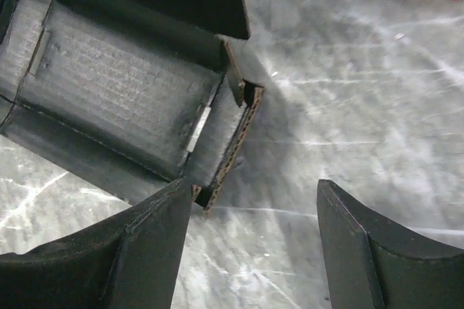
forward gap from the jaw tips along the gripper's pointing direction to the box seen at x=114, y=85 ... 80 millimetres.
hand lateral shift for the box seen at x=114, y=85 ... 89 millimetres to the left.
